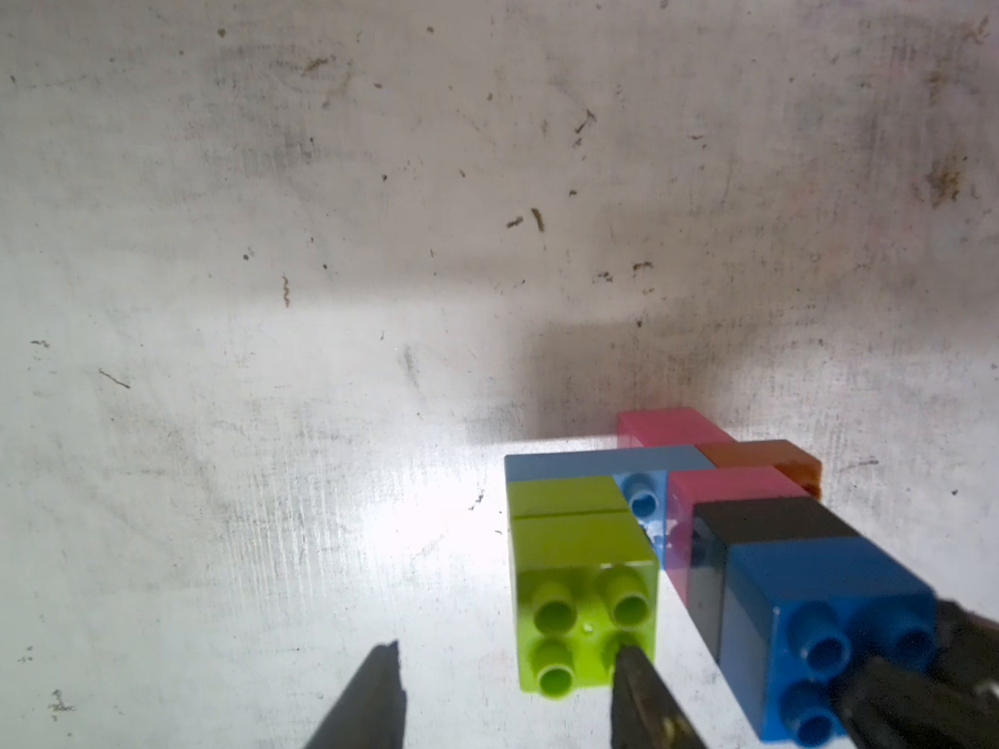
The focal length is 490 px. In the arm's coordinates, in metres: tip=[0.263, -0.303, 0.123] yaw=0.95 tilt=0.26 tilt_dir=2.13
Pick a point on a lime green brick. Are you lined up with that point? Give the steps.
Lime green brick: at (581, 561)
Spot straight below the gripper: (500, 612)
Offset right in the picture ≈ 0.019 m
Offset up in the picture ≈ 0.011 m
Picture right, in the arm's axes = (cos(yaw), sin(yaw)) = (cos(0.95), sin(0.95)) = (0.582, 0.813)
Picture up, in the arm's axes = (-sin(yaw), cos(yaw)) = (-0.813, 0.582)
Move = offset right * picture right + offset up * picture up = 0.019 * (0.582, 0.813) + 0.011 * (-0.813, 0.582) = (0.002, 0.022) m
Goal = tip + move = (0.263, -0.303) + (0.002, 0.022) = (0.265, -0.281) m
Distance to move = sqrt(0.002^2 + 0.022^2) = 0.022 m
Lined up (within 0.02 m)? 0.022 >= 0.02, so no
